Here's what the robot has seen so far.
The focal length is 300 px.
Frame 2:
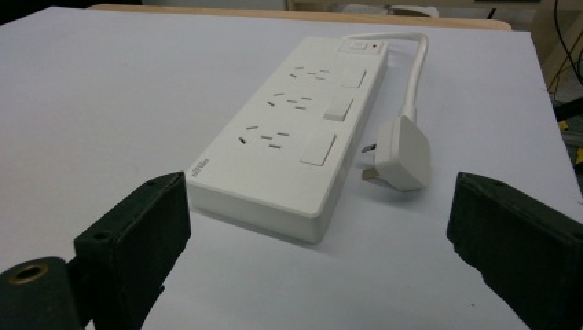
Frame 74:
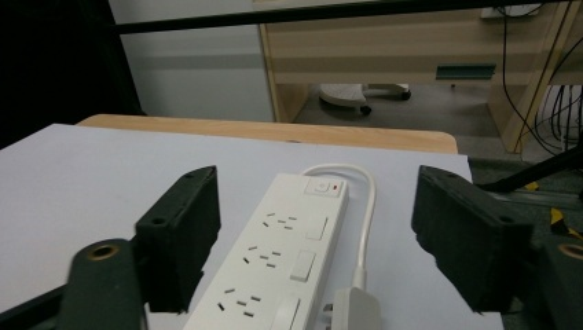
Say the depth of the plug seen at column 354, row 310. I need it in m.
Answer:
Approximately 0.199 m.
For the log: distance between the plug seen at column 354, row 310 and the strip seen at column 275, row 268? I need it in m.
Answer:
Straight line: 0.073 m.
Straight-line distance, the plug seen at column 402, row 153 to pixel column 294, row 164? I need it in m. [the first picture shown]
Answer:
About 0.059 m apart.
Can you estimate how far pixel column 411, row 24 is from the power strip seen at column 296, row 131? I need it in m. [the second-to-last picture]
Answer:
Roughly 0.327 m in a straight line.
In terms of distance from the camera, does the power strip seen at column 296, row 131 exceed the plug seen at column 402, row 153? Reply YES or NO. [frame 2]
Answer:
YES.
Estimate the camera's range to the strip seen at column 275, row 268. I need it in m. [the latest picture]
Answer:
About 0.246 m.
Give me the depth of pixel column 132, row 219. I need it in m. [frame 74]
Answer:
I'd estimate 0.359 m.
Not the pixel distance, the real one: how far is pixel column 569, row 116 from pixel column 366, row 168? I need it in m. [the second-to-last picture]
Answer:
Roughly 1.228 m.
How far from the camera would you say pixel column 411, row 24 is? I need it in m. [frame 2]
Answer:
About 0.416 m.
